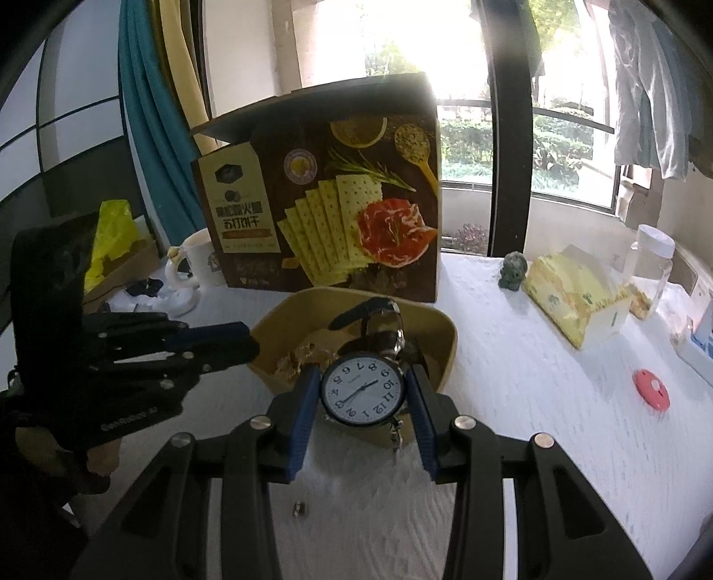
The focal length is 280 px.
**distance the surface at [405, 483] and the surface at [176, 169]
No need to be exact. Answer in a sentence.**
distance from the surface at [405, 483] to the surface at [176, 169] is roughly 695 millimetres

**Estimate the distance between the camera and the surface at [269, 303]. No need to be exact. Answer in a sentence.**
The distance from the camera to the surface at [269, 303] is 360 millimetres.

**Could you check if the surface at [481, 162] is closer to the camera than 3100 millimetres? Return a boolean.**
True

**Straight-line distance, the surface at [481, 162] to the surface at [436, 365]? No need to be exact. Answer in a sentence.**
The actual distance between the surface at [481, 162] and the surface at [436, 365] is close to 2003 millimetres.

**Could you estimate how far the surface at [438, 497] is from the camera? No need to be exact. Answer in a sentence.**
Relative to the camera, the surface at [438, 497] sits at a depth of 143 millimetres.

